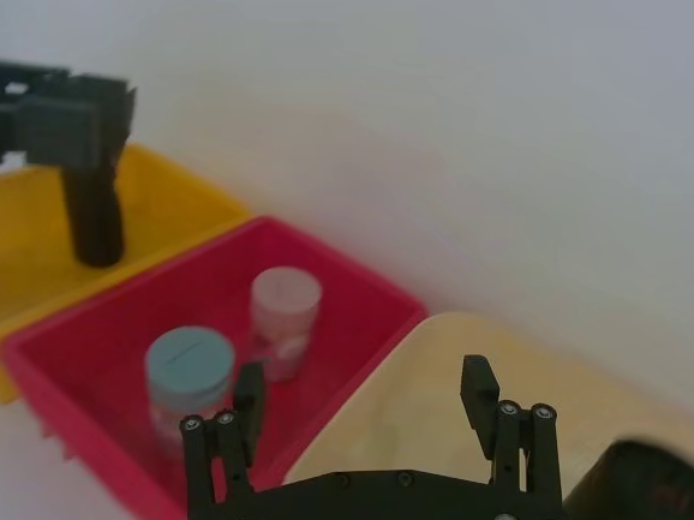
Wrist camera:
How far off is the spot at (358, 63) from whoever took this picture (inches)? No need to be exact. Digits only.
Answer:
15
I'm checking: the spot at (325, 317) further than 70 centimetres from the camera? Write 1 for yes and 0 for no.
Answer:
0
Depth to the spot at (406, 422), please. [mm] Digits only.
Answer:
374
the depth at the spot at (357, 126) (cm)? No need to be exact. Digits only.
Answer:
40
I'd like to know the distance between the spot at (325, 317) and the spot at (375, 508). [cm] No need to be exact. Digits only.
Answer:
33
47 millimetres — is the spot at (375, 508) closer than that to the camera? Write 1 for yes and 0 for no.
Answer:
0
